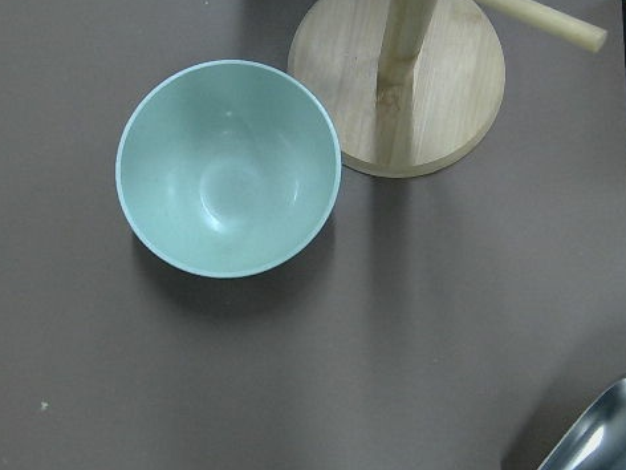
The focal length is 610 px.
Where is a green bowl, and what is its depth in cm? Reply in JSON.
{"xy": [228, 169], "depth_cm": 41.2}
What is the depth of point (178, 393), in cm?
39.5
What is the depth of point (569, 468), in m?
0.359
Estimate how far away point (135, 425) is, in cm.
39.1
